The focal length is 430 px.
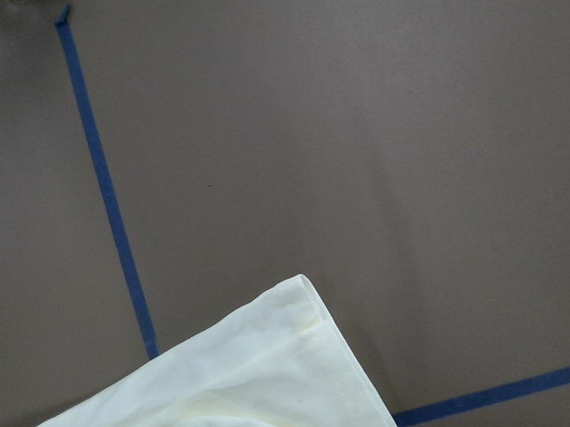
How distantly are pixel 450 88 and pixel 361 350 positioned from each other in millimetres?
184

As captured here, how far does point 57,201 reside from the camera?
320 mm

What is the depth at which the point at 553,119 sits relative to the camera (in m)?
0.272

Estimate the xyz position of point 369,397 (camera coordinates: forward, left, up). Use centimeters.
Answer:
(27.3, -5.4, -11.8)

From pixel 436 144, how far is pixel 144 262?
0.218 m

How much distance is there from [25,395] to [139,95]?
9.27 inches

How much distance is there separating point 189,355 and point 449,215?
0.199 meters

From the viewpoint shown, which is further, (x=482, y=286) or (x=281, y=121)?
(x=281, y=121)

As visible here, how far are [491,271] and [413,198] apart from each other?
0.221ft

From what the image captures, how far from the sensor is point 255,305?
0.949 ft

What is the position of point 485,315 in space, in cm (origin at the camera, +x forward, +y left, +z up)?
(27.1, -12.7, -6.5)

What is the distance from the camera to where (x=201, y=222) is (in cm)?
30.3

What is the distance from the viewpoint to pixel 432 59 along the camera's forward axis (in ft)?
0.939

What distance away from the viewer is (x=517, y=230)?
0.891 feet

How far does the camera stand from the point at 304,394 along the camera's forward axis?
0.282 metres

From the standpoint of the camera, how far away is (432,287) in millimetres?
277

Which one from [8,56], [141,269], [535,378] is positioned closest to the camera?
[535,378]

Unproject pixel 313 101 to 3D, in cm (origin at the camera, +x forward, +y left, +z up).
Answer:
(29.7, -2.0, 7.8)

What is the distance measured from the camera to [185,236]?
305 mm

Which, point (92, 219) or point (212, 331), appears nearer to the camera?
point (212, 331)

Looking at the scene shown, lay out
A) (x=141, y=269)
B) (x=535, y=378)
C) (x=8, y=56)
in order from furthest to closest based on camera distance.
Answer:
(x=8, y=56) > (x=141, y=269) > (x=535, y=378)

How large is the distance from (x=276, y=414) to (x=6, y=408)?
0.665ft

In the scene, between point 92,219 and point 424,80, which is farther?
point 92,219
